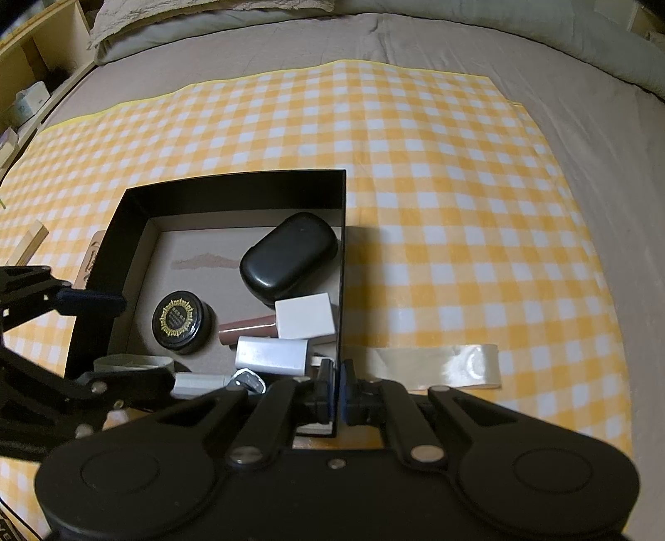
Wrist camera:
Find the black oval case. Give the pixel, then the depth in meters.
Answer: [288, 259], 0.222 metres
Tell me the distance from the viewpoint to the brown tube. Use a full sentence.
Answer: In camera coordinates, the brown tube has a depth of 0.216 metres.
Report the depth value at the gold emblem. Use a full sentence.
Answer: Looking through the camera, the gold emblem is about 0.215 metres away.
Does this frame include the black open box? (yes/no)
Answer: yes
